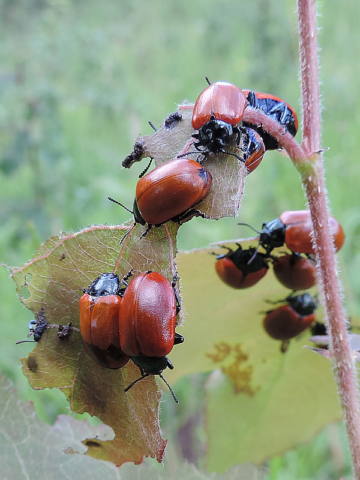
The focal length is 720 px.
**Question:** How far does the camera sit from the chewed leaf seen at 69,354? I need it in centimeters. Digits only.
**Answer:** 5.9

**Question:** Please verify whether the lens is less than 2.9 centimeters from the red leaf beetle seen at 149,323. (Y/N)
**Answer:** N

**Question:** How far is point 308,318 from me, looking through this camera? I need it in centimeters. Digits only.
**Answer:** 8.6

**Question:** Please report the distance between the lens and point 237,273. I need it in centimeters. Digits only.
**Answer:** 7.6

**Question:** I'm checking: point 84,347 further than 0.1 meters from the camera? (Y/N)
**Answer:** N

